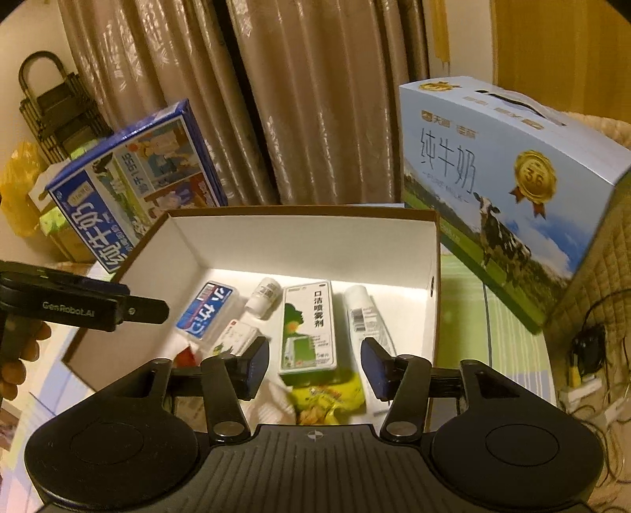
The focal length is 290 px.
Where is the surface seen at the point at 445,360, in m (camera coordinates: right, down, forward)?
(0.136, 0.091, 0.278)

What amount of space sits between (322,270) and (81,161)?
16.59 inches

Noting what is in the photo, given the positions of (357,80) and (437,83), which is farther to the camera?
(357,80)

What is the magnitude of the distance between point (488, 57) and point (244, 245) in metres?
0.439

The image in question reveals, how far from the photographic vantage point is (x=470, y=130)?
0.238 m

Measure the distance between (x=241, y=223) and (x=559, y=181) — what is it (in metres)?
0.332

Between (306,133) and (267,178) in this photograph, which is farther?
(267,178)

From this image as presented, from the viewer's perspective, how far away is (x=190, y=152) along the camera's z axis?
39.4cm

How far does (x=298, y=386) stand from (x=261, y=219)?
0.605 ft

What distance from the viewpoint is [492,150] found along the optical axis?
0.225 m

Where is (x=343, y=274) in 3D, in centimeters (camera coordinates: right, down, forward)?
(3.5, 0.1, 35.9)

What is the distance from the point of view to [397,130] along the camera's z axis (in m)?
1.099

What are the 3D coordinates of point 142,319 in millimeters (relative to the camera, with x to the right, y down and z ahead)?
(-125, 33, 187)

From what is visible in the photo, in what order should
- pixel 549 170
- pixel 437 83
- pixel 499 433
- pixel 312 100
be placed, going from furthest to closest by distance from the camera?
pixel 312 100 > pixel 437 83 > pixel 549 170 > pixel 499 433

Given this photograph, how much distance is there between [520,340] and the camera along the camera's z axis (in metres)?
0.266

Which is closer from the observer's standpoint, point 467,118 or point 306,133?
point 467,118

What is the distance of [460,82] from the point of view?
283mm

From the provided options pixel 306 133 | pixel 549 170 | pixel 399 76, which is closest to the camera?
pixel 549 170

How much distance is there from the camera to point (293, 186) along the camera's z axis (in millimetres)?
1493

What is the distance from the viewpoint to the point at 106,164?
1.155 ft

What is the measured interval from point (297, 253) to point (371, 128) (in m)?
1.066

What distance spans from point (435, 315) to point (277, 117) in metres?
1.296

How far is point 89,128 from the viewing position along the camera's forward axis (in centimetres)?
130.4
